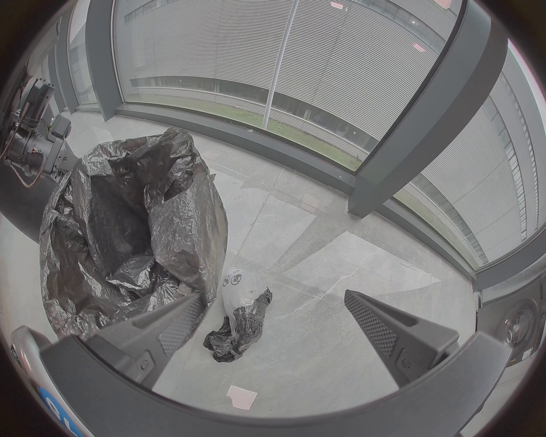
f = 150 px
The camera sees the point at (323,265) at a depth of 359 millimeters.
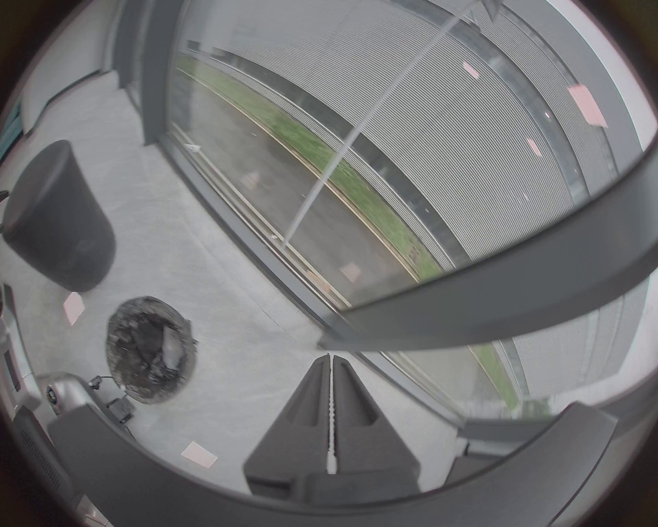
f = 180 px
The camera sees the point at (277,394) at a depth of 562 millimeters.
